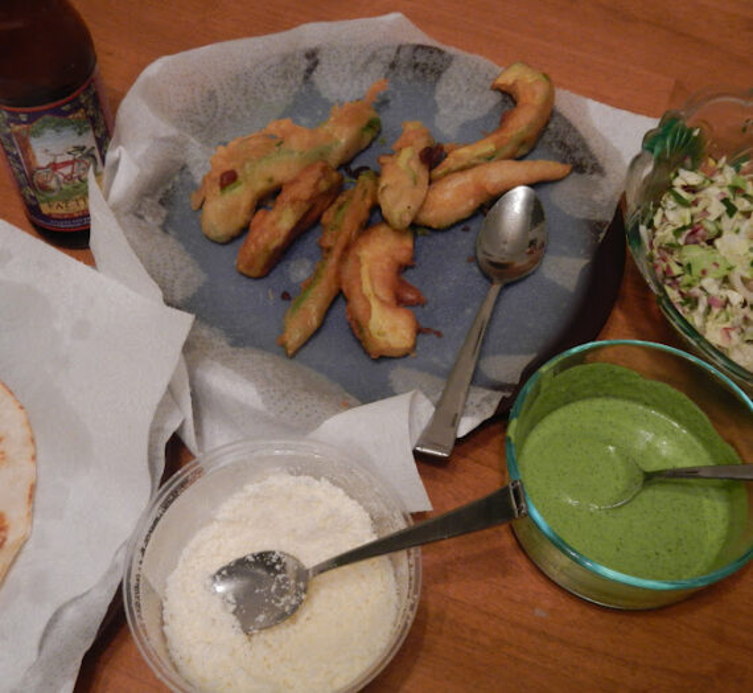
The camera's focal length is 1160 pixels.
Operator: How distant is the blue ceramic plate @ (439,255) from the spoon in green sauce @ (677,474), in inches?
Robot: ~7 in.
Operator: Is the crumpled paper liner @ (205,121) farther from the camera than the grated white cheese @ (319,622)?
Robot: Yes.
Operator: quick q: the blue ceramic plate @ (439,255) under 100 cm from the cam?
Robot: Yes.
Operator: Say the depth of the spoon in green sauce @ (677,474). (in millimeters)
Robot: ~503 mm.
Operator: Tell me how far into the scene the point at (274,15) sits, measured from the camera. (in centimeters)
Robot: ~76 cm.
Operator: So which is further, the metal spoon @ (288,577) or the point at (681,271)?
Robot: The point at (681,271).
